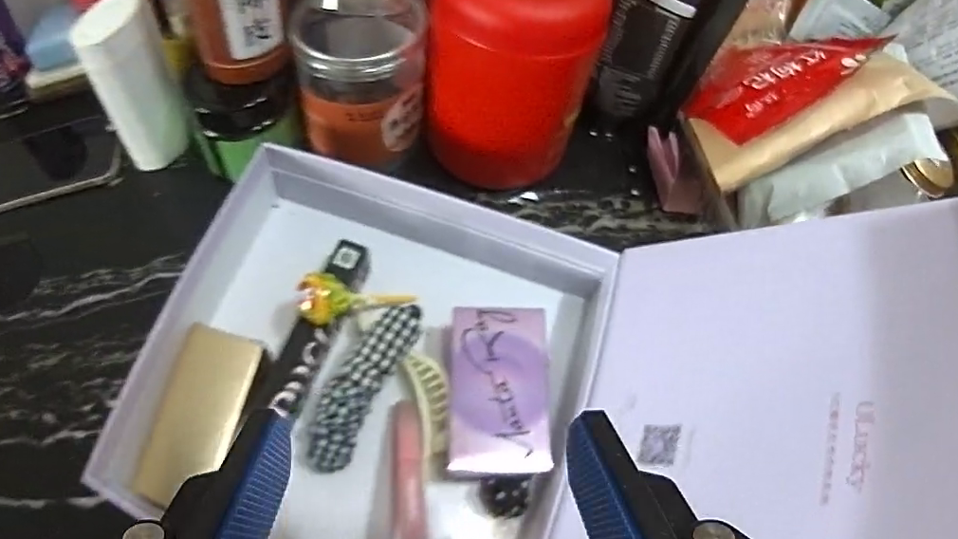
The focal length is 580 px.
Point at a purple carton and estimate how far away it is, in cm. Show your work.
Pixel: (501, 403)
Opposite edges: (451, 392), (548, 392)
Size in pixels = 548 - 451 = 97 px
Real size ~ 5.0 cm
Distance from the camera = focal length * real size / size in pixels = 580 * 5.0 / 97 = 29.9 cm
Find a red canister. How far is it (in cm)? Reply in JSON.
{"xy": [517, 5], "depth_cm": 27.2}
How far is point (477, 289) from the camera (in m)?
0.36
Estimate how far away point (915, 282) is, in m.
0.18
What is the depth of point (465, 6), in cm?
28.1
